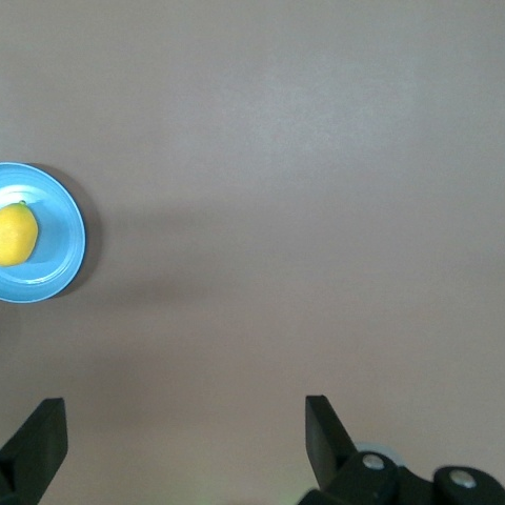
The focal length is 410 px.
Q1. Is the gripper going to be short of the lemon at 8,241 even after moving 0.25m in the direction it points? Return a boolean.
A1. true

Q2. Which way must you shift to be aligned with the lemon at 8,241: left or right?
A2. left

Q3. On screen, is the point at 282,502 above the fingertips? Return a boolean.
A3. false

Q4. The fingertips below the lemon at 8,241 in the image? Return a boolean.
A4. true

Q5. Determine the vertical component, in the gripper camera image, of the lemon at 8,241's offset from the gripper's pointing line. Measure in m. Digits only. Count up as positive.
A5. +0.034

